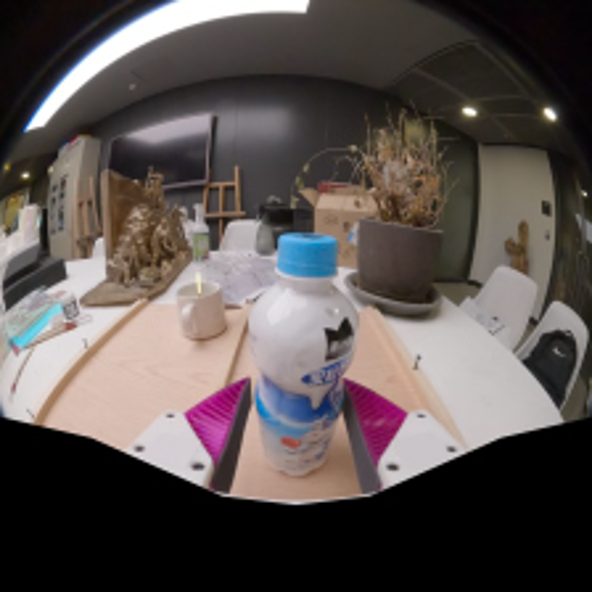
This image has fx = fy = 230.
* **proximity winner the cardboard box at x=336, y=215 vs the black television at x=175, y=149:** the cardboard box
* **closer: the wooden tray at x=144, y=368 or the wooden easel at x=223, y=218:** the wooden tray
